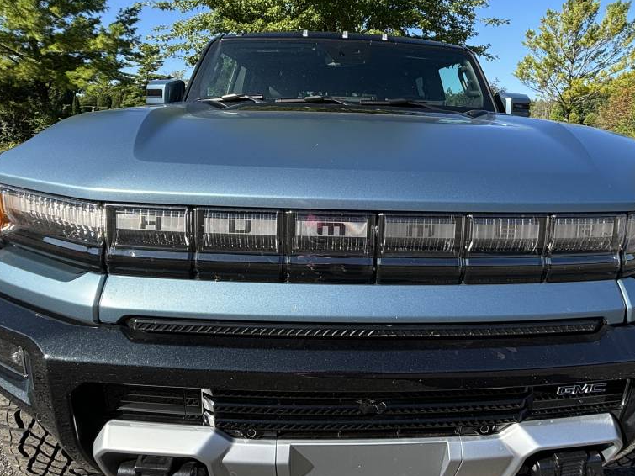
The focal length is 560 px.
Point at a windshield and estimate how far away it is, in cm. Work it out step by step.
Position in the image: (341, 71)
Opposite edges: (199, 68), (478, 77)
Size in the image = sqrt((478 - 199)**2 + (77 - 68)**2) = 279 px
Real size ~ 142.9 cm
Distance from the camera = focal length * real size / size in the image = 560 * 142.9 / 279 = 286.8 cm
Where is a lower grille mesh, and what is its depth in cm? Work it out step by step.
Position in the image: (361, 408)
Opposite edges: (106, 412), (619, 408)
Size in the image = sqrt((619 - 106)**2 + (412 - 408)**2) = 513 px
Real size ~ 140.4 cm
Distance from the camera = focal length * real size / size in the image = 560 * 140.4 / 513 = 153.3 cm
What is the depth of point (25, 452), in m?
1.740
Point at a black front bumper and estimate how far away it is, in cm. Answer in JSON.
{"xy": [321, 362], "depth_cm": 144.5}
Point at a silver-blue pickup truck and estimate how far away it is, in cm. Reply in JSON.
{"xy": [335, 286], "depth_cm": 149.6}
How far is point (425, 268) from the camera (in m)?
1.522
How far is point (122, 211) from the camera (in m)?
1.487
